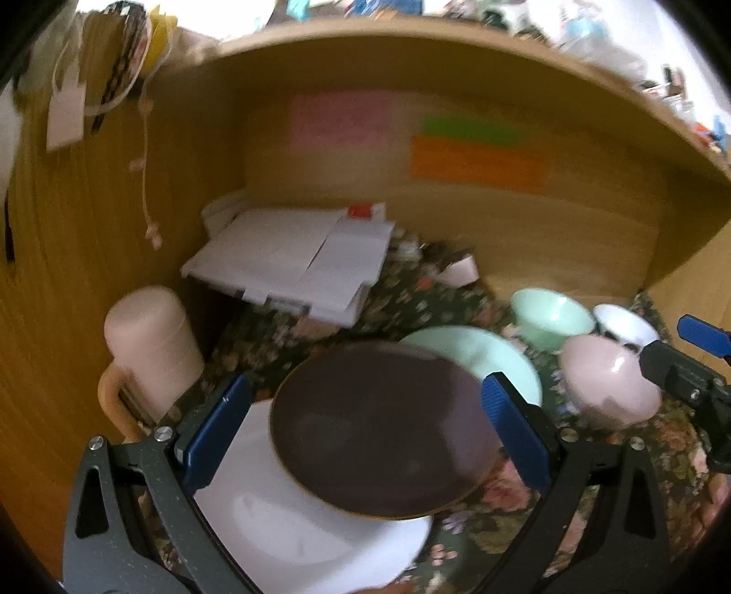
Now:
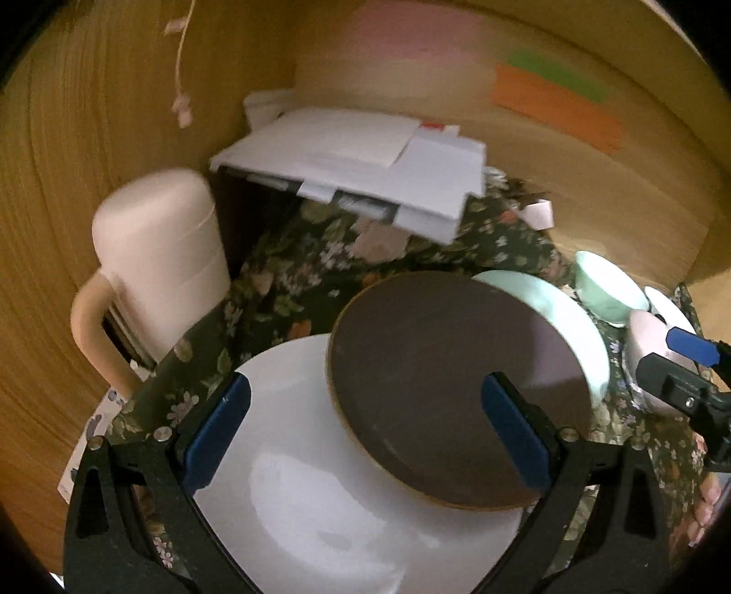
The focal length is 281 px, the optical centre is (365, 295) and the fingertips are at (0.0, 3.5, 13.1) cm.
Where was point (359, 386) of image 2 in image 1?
[298, 441]
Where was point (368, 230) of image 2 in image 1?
[302, 317]
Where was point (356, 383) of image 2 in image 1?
[294, 439]
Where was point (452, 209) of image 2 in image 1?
[350, 300]
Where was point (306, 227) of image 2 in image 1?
[259, 316]
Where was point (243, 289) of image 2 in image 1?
[215, 369]
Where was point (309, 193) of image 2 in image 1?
[250, 297]
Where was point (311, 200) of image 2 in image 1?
[252, 303]
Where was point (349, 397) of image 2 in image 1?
[290, 452]
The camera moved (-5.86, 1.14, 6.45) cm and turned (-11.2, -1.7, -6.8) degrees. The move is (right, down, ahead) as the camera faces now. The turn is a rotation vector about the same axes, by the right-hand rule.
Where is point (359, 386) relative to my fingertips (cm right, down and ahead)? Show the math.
Match in image 1: (298, 441)
Lens distortion: too large to triangulate
Depth by eye ≈ 14.7 cm
Right of the camera ≈ -0.3 cm
Down from the camera ≈ 5.0 cm
From the fingertips = (right, down, depth) − fingertips = (-0.3, 5.0, 14.7) − (0.0, 3.5, 13.1) = (-0.3, 1.5, 1.6) cm
Between the fingers? no
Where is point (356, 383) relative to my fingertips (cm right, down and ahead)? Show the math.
Match in image 1: (294, 439)
Lens distortion: too large to triangulate
Depth by eye ≈ 14.8 cm
Right of the camera ≈ -0.5 cm
Down from the camera ≈ 4.8 cm
From the fingertips = (right, down, depth) − fingertips = (-0.5, 4.8, 14.8) − (0.0, 3.5, 13.1) = (-0.5, 1.3, 1.7) cm
Between the fingers? maybe
